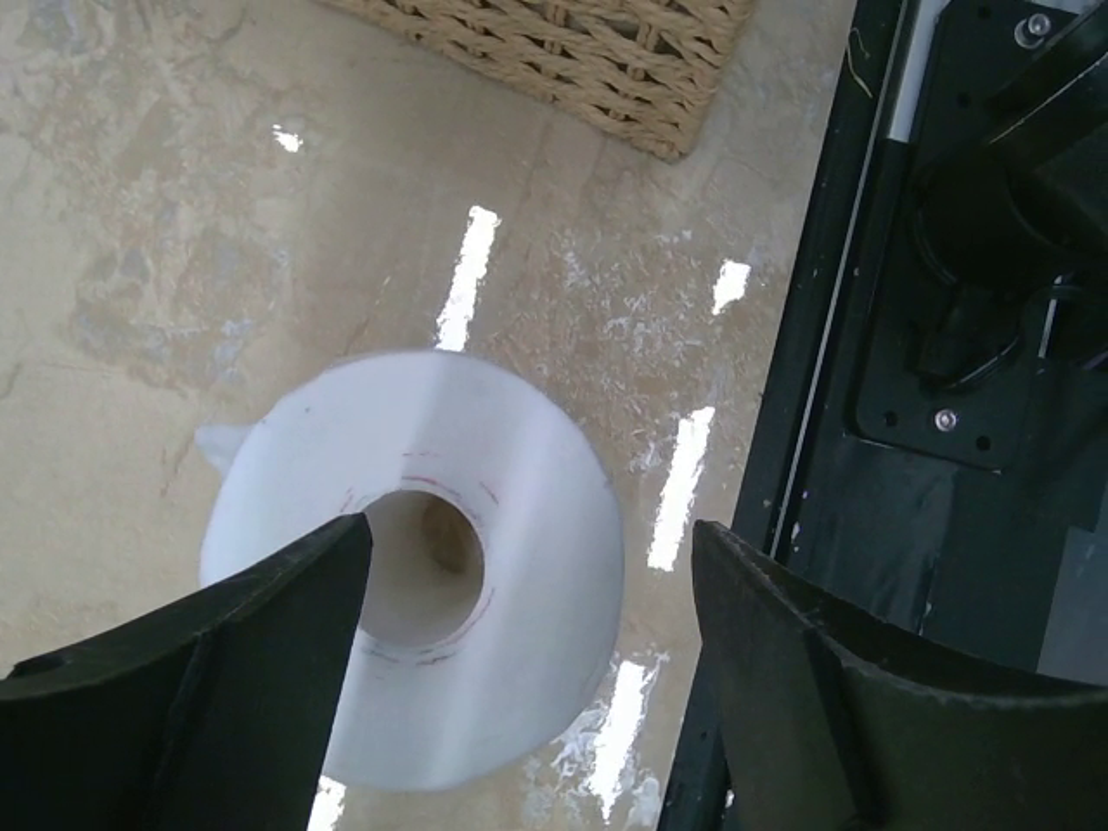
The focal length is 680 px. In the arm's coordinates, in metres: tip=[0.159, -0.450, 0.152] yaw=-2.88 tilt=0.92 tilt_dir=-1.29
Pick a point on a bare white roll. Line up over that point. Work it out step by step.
Bare white roll: at (459, 693)
Where the gripper would land: (533, 524)
Gap right in the image ~ -0.017 m
Gap up in the image ~ -0.042 m
Image right, in the arm's axes = (cos(yaw), sin(yaw)) = (cos(-2.88), sin(-2.88)) = (-0.966, -0.259)
Image up, in the arm's axes = (-sin(yaw), cos(yaw)) = (0.259, -0.966)
Move = gap right * image right + gap up * image up = -0.017 * (-0.966, -0.259) + (-0.042) * (0.259, -0.966) = (0.006, 0.045) m
Goal = tip + move = (0.159, -0.450) + (0.006, 0.045) = (0.165, -0.405) m
Distance to move = sqrt(0.006**2 + 0.045**2) = 0.045 m
Lined up already (within 0.02 m)? 0.045 >= 0.02, so no
